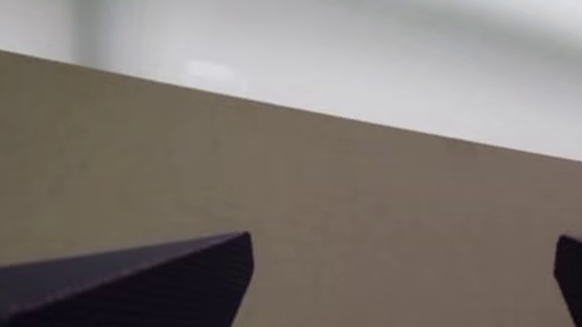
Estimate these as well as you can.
The range from the camera to the surface at (158, 118) is 0.513 m.
Measured from the camera, the surface at (338, 39) is 0.571 m away.
The surface at (84, 244) sits 0.429 m from the camera.
From the look of it, the surface at (319, 69) is 0.613 m from the camera.
